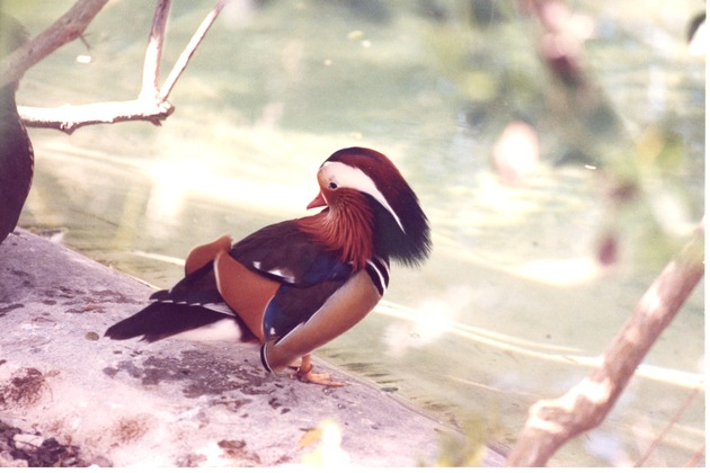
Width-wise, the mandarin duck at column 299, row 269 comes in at 0.17 metres.
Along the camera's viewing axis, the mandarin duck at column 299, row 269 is 1.31 metres out.
